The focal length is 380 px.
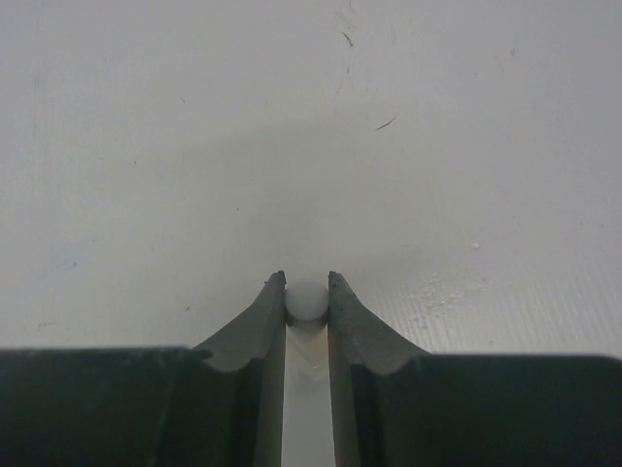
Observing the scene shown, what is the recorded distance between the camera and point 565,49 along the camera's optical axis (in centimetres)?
24.1

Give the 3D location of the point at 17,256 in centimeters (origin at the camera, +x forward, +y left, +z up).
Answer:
(23.5, 18.5, -1.1)

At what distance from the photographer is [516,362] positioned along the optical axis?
0.03 metres

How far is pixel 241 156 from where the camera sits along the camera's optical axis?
240mm

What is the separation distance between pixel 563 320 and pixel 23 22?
0.42m

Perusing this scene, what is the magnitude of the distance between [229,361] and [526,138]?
22.9cm

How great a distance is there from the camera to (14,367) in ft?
0.11

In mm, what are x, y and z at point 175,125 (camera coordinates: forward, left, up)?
(250, 91, 75)

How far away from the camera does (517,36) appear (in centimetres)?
24.7

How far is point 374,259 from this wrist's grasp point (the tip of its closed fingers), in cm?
7.6

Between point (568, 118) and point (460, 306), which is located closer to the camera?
point (460, 306)

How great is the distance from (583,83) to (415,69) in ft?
0.34

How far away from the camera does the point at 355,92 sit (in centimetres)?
24.5

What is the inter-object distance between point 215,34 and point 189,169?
4.15 inches

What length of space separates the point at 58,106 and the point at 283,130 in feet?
0.53

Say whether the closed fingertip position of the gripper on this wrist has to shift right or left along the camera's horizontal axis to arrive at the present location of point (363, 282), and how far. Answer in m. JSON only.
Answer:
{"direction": "right", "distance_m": 0.030}

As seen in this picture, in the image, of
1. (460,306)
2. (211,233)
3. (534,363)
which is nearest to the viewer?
(534,363)

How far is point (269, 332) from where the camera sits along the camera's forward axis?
9.0 centimetres

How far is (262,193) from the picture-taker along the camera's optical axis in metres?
0.23

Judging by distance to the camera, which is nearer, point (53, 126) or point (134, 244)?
point (134, 244)

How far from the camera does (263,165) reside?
0.24 meters

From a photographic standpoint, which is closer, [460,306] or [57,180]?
[460,306]

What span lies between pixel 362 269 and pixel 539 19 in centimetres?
20.6

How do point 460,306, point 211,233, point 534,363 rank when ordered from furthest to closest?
point 211,233 → point 460,306 → point 534,363

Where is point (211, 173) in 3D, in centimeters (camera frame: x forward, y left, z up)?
(23.9, 6.4, 4.1)

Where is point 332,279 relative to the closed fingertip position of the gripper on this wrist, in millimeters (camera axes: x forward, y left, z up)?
(-12, -9, 3)

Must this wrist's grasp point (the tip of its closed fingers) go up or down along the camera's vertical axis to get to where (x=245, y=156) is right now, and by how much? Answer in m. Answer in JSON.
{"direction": "up", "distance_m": 0.070}
